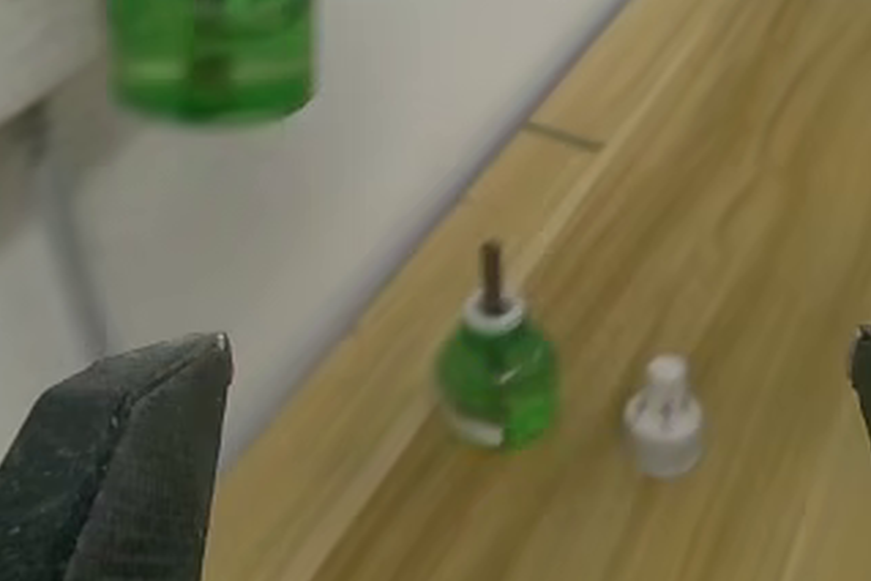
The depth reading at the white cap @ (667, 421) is three hundred fifty-nine millimetres.
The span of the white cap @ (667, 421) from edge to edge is twenty-seven millimetres.
